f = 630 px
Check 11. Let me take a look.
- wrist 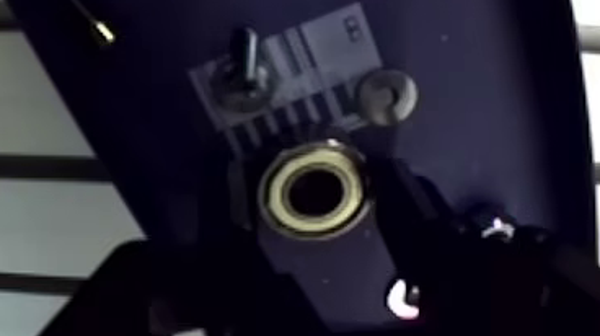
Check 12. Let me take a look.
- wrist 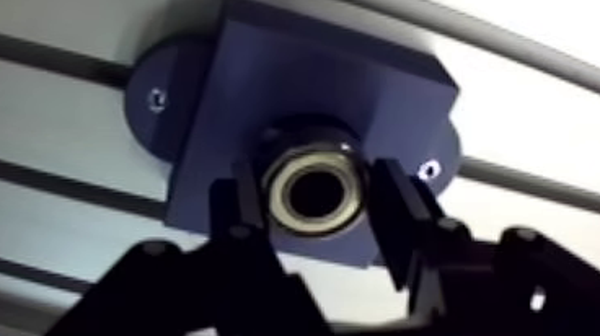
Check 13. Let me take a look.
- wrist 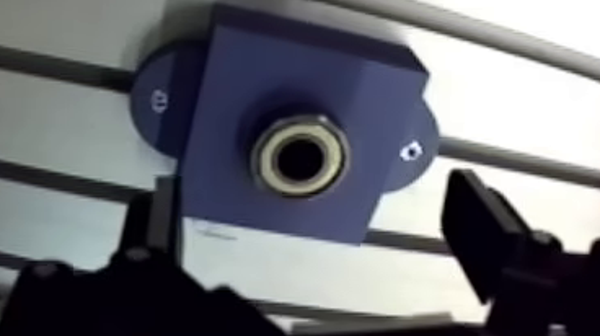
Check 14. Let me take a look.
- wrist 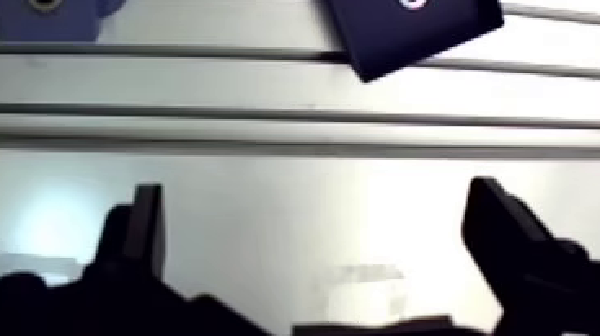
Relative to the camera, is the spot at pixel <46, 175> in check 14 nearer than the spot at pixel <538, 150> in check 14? Yep
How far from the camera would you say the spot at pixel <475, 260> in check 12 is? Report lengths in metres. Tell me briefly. It's roughly 0.129 m from the lens.
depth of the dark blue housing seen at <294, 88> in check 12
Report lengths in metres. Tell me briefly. About 0.181 m from the camera.
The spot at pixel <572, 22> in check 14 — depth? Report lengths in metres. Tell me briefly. Looks like 0.505 m.
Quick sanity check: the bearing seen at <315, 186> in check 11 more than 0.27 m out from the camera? Nope
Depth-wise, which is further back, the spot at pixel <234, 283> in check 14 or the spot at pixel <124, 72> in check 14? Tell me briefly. It's the spot at pixel <234, 283> in check 14.
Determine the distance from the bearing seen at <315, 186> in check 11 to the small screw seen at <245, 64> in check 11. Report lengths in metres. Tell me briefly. Around 0.044 m.
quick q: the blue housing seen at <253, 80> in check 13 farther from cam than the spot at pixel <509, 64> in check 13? Nope
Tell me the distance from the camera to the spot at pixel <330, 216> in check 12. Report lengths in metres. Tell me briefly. Estimated at 0.185 m.
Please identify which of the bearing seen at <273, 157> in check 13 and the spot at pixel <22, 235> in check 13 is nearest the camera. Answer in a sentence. The closer one is the bearing seen at <273, 157> in check 13.
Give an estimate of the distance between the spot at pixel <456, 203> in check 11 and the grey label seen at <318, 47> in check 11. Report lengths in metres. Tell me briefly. Straight line: 0.072 m.
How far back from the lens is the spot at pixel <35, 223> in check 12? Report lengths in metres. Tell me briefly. It's roughly 0.228 m from the lens.
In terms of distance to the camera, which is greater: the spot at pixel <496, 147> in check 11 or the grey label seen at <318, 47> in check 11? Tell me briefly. That would be the spot at pixel <496, 147> in check 11.
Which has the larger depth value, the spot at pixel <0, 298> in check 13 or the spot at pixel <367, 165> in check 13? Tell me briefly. I think the spot at pixel <0, 298> in check 13.
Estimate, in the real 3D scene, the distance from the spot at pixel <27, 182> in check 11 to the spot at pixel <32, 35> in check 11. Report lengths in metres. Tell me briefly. Approximately 0.071 m.
